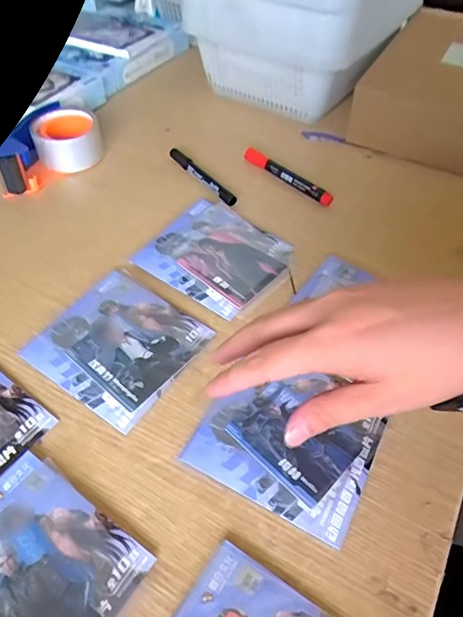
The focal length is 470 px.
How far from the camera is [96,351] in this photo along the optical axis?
1.440 feet

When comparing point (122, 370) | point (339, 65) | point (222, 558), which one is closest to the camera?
point (222, 558)

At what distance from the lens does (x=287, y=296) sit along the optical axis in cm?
49.3

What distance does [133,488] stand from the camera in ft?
1.204

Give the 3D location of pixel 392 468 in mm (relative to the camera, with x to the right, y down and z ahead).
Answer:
(129, 128, 378)

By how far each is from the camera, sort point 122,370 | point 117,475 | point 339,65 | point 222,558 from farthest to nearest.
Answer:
1. point 339,65
2. point 122,370
3. point 117,475
4. point 222,558

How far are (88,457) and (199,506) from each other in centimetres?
9.9

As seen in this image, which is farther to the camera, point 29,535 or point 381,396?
point 29,535

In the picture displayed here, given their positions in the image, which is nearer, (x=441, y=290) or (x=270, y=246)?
(x=441, y=290)

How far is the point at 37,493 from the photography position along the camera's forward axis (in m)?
0.355

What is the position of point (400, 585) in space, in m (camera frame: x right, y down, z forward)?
(0.117, 0.192, 0.326)

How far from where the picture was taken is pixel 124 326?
0.456m

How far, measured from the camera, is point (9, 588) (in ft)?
1.039

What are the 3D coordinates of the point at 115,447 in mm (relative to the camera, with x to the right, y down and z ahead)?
(-96, 114, 388)

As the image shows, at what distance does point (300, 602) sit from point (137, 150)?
1.909 ft

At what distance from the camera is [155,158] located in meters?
0.657

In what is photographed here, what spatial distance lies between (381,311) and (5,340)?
359 mm

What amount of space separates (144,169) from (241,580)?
511 mm

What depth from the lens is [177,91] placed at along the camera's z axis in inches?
29.77

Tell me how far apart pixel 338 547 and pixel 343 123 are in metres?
0.627

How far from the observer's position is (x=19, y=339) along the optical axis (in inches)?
17.99

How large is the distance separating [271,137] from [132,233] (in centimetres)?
25.3
